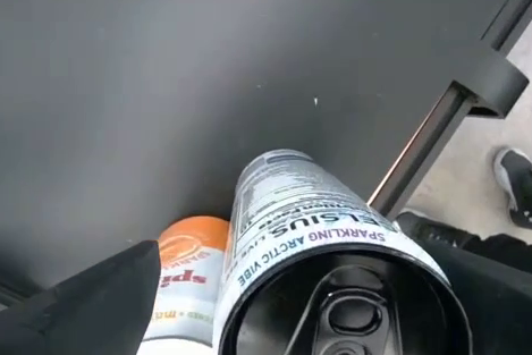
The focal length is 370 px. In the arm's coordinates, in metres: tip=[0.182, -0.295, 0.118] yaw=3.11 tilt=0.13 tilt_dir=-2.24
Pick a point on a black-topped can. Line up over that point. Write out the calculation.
Black-topped can: at (342, 309)
Where the gripper would land: (286, 257)
Gap right in the image ≈ 0.005 m
Gap up in the image ≈ 0.004 m
Image right, in the arm's axes = (cos(yaw), sin(yaw)) = (cos(3.11), sin(3.11)) = (-1.000, 0.032)
Image up, in the arm's axes = (-sin(yaw), cos(yaw)) = (-0.032, -1.000)
Move = gap right × image right + gap up × image up = 0.005 × (-1.000, 0.032) + 0.004 × (-0.032, -1.000) = (-0.005, -0.004) m
Goal = tip + move = (0.182, -0.295) + (-0.005, -0.004) = (0.177, -0.299) m
Distance to move = √((-0.005)² + (-0.004)²) = 0.006 m
Lined up to begin with (within 0.02 m)? 0.006 < 0.02, so yes
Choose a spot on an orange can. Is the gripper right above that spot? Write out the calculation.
Orange can: at (188, 273)
Where the gripper would land: (286, 257)
Gap right in the image ≈ -0.033 m
Gap up in the image ≈ -0.020 m
Image right, in the arm's axes = (cos(yaw), sin(yaw)) = (cos(3.11), sin(3.11)) = (-1.000, 0.032)
Image up, in the arm's axes = (-sin(yaw), cos(yaw)) = (-0.032, -1.000)
Move = gap right × image right + gap up × image up = -0.033 × (-1.000, 0.032) + (-0.020) × (-0.032, -1.000) = (0.034, 0.019) m
Goal = tip + move = (0.182, -0.295) + (0.034, 0.019) = (0.216, -0.276) m
Distance to move = √(0.034² + 0.019²) = 0.039 m
Lined up (within 0.02 m)? 0.039 ≥ 0.02, so no
